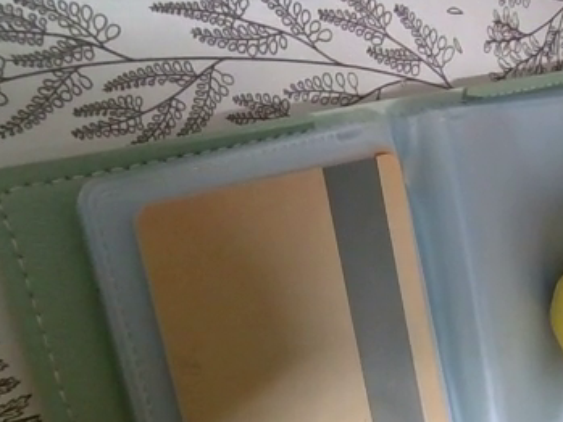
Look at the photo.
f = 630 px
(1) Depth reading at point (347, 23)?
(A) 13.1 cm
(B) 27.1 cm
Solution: (A)
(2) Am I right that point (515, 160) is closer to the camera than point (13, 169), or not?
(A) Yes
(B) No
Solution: (B)
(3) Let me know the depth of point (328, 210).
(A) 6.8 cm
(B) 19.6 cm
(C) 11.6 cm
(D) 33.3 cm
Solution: (C)
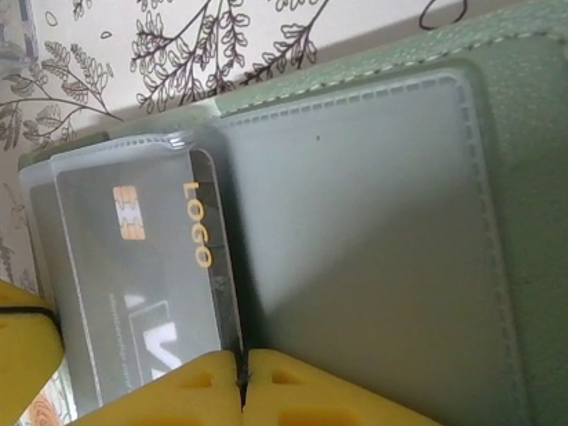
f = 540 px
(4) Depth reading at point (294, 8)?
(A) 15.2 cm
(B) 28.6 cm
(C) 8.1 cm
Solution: (C)
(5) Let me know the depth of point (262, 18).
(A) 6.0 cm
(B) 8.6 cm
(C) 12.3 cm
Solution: (B)
